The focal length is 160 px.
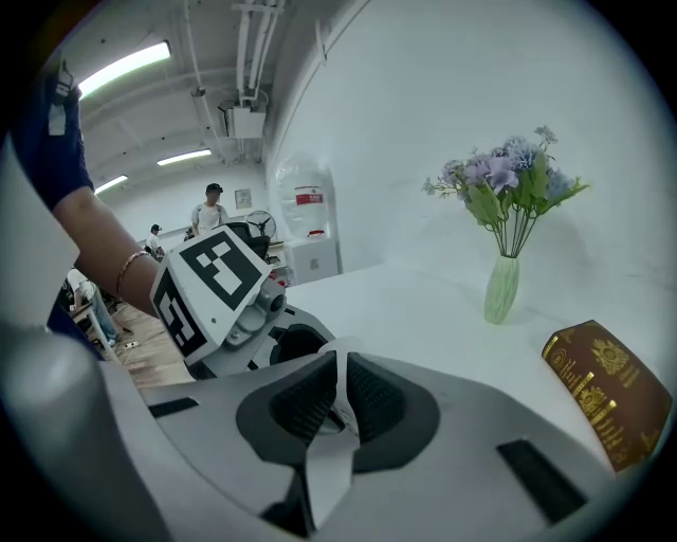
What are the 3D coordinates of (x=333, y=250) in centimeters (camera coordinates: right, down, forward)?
(-5.0, -15.2, 104.2)

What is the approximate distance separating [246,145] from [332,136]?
413.1cm

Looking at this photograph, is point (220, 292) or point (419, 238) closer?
point (220, 292)

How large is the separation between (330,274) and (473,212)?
89.9cm

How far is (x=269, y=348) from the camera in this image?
12.6 cm

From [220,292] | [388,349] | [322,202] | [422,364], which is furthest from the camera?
[322,202]

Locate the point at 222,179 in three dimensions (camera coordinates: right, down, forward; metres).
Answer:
(-3.455, -2.743, 3.634)

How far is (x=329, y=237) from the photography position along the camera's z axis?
40.49 inches

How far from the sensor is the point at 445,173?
0.225 metres

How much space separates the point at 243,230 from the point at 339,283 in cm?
97.5

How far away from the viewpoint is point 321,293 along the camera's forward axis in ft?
1.461

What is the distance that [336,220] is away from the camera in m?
0.976

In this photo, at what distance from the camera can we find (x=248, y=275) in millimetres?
121

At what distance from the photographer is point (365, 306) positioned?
364mm

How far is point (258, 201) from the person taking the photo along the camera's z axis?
4.380 meters

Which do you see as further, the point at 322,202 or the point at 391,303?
the point at 322,202

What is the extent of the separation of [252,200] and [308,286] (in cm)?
512.4

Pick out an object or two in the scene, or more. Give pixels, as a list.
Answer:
- thin white lid [326, 477]
